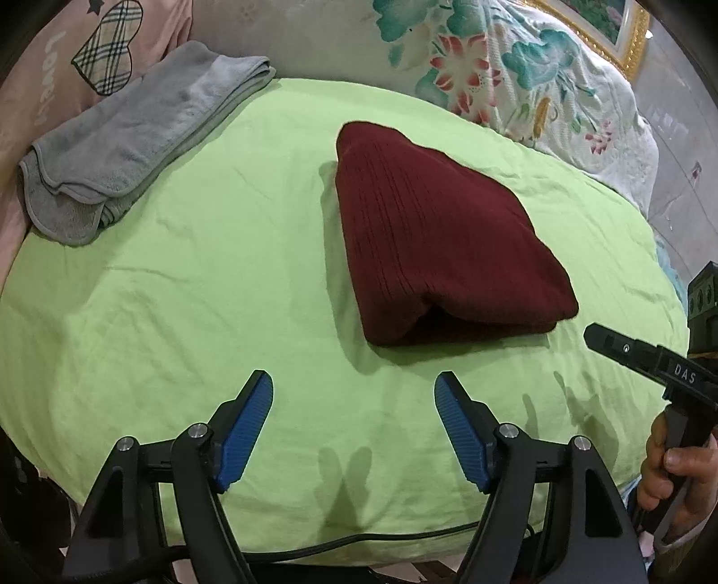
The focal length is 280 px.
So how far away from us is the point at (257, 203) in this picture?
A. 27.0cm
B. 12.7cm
A
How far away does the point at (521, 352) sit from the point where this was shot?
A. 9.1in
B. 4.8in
A
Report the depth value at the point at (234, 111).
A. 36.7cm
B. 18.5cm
A
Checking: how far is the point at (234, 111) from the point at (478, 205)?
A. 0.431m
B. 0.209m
A
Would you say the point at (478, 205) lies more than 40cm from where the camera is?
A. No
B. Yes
A
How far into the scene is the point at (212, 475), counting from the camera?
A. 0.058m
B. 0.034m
A
